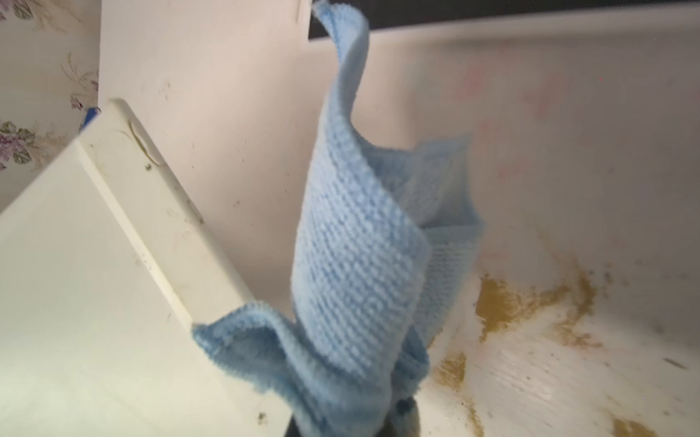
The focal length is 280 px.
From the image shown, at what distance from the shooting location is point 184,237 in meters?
0.12

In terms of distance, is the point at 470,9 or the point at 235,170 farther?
the point at 235,170

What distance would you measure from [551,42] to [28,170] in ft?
2.56

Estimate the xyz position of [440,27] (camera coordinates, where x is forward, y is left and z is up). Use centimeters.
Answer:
(15.7, -5.0, 9.9)

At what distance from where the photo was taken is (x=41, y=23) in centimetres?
45.6

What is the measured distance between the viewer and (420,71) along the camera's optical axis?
0.539 feet

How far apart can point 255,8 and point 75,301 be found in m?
0.24

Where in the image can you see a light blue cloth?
(359, 239)

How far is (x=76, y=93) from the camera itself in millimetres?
514

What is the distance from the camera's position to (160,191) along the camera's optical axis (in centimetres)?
11.3

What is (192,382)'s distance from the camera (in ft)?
0.41

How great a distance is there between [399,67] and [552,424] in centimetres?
18.9

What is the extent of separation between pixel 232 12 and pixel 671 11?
302mm

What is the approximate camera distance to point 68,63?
19.50 inches

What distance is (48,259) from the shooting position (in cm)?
11.9

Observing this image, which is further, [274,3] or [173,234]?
[274,3]

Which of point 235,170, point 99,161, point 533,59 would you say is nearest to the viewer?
point 99,161

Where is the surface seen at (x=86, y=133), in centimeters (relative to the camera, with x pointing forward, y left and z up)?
(11.0, 10.8, 3.3)
